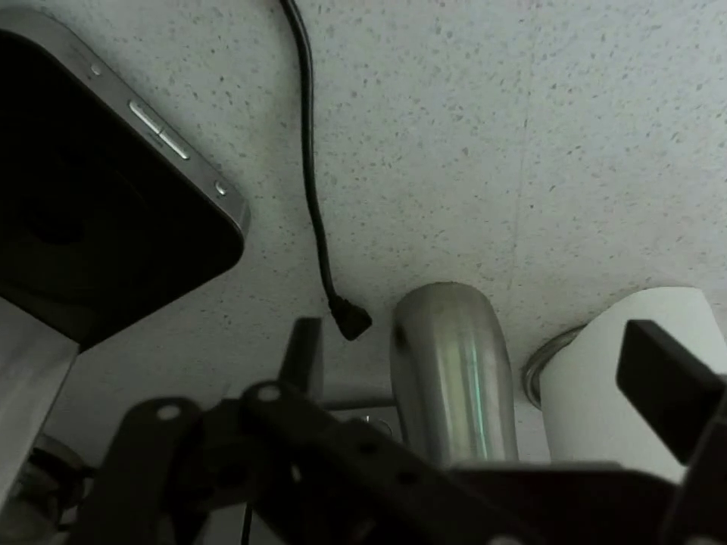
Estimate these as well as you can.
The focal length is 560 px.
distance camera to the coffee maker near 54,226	325 mm.
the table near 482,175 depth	343 mm.
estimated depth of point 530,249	386 mm.
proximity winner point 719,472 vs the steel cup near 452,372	Point 719,472.
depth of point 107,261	344 mm.
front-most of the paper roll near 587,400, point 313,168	Point 313,168.
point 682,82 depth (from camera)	301 mm.
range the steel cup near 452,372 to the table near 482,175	128 mm.
